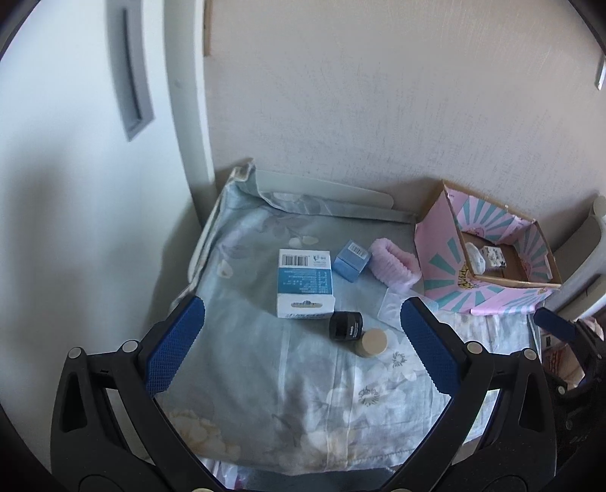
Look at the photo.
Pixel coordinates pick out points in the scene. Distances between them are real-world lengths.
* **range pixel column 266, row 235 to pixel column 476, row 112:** 37.5 centimetres.
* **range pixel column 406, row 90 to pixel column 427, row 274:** 27.4 centimetres.
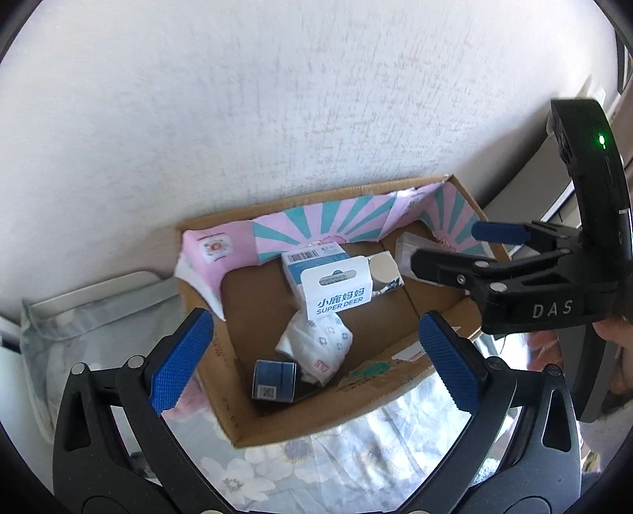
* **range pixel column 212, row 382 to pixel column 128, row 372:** 9.7 centimetres.
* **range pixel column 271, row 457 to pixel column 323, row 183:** 28.2 centimetres.
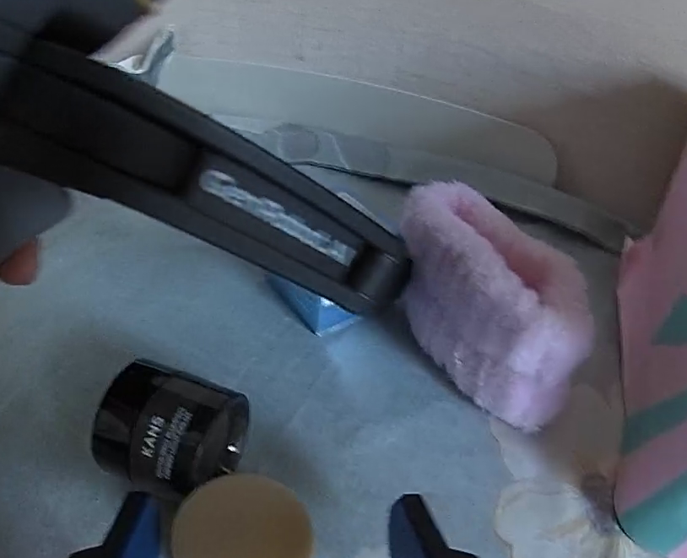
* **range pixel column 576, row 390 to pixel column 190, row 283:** 15.7 centimetres.
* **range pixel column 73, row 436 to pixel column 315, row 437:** 7.8 centimetres.
